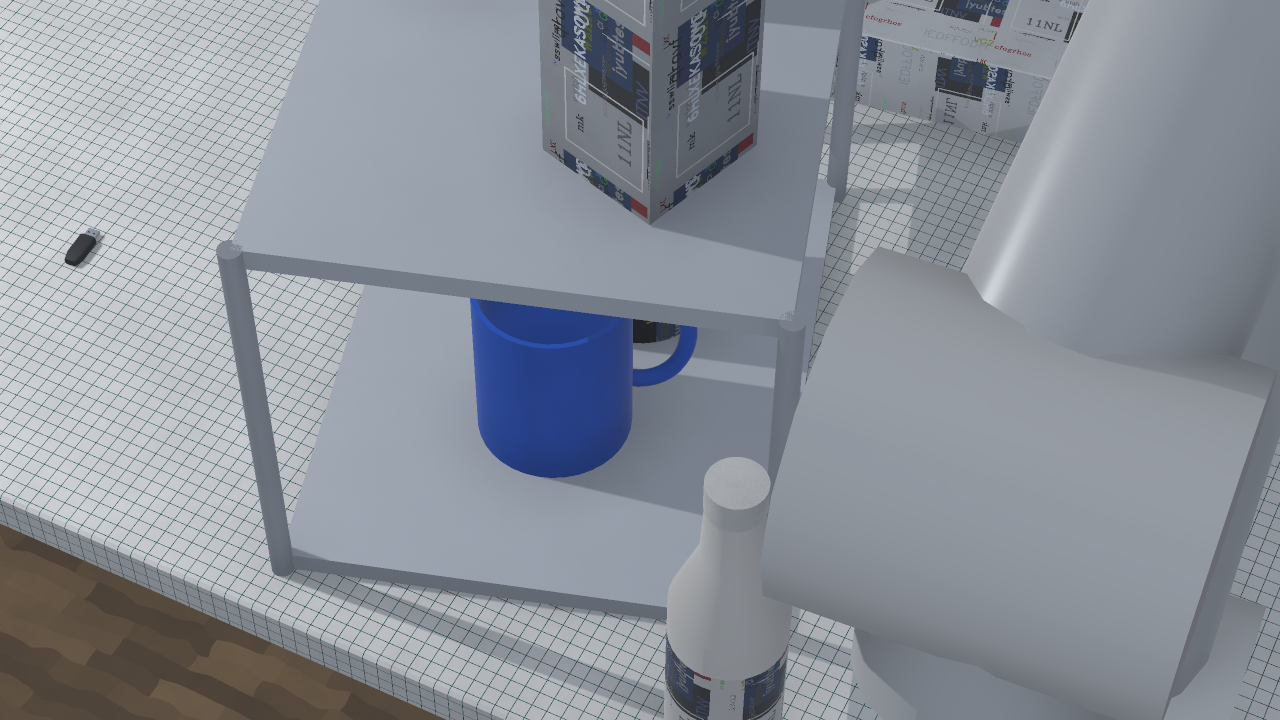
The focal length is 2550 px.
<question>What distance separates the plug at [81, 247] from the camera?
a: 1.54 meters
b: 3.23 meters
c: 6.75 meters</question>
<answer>a: 1.54 meters</answer>
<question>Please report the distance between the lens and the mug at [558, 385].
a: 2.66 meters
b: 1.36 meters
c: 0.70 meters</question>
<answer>b: 1.36 meters</answer>
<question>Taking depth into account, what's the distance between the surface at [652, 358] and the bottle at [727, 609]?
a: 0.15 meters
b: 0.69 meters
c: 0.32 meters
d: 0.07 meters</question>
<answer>c: 0.32 meters</answer>
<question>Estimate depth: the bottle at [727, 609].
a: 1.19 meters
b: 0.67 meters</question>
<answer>a: 1.19 meters</answer>
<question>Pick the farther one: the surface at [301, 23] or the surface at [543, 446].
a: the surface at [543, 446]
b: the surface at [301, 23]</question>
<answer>b: the surface at [301, 23]</answer>
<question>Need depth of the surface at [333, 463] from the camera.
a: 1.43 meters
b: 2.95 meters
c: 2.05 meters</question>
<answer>a: 1.43 meters</answer>
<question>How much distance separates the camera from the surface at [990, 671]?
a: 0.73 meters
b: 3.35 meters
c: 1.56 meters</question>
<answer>a: 0.73 meters</answer>
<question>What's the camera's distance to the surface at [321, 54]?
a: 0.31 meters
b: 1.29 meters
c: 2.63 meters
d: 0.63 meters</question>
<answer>b: 1.29 meters</answer>
